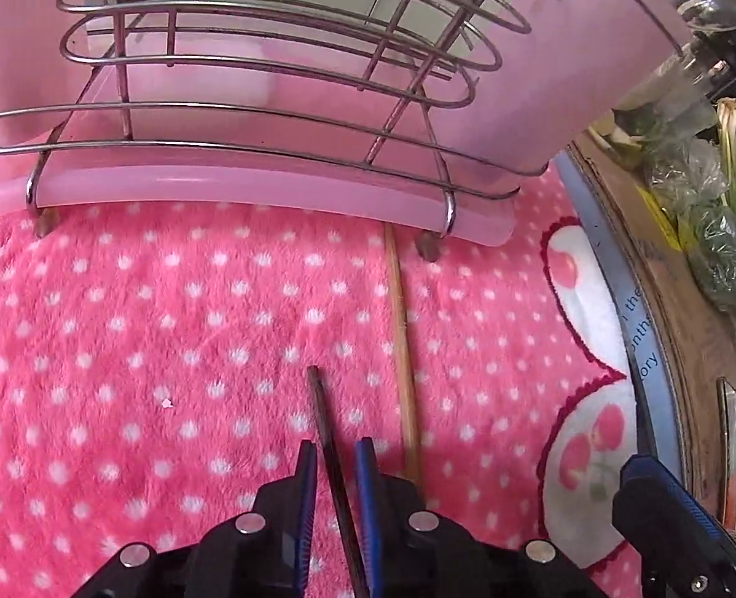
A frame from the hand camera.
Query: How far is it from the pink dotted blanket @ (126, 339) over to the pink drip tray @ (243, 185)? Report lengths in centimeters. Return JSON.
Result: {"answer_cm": 7.2}
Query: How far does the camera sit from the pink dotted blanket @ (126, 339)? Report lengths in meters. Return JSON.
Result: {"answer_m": 0.121}
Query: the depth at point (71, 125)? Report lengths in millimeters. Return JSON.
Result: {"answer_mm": 108}
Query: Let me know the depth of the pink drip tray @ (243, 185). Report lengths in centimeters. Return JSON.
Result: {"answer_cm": 13.2}
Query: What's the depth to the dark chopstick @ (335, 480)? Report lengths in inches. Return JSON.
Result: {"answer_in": 5.0}
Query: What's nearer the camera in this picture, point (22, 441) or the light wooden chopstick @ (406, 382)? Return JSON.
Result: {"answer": "point (22, 441)"}
